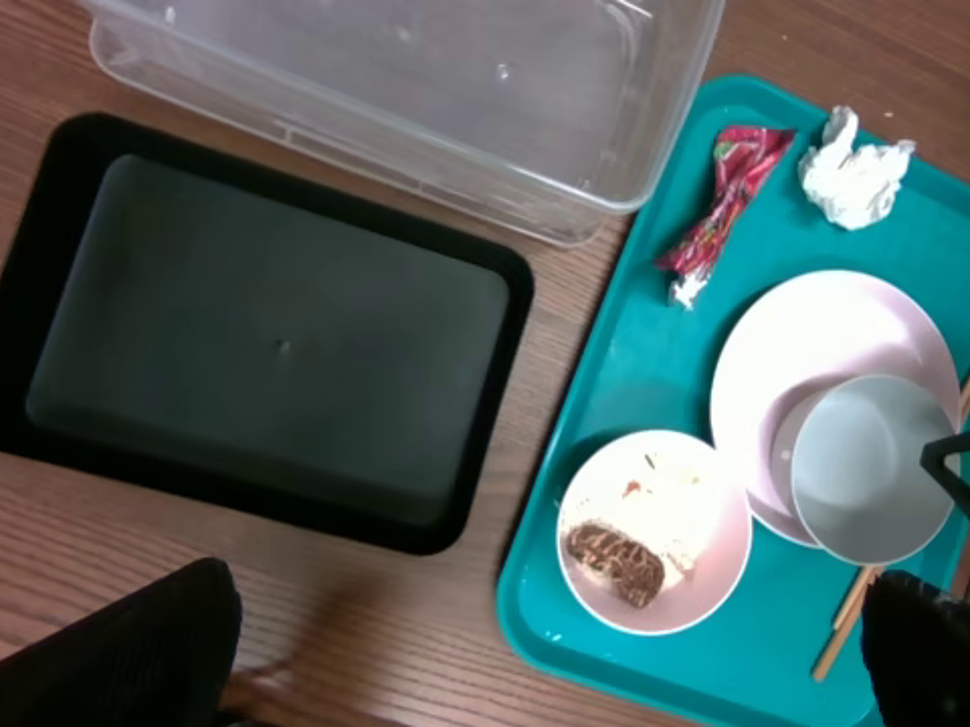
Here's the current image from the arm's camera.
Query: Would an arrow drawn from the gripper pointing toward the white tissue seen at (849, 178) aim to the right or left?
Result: Right
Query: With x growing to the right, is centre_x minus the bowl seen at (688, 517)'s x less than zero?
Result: Yes
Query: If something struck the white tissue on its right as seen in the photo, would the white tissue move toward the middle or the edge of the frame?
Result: The middle
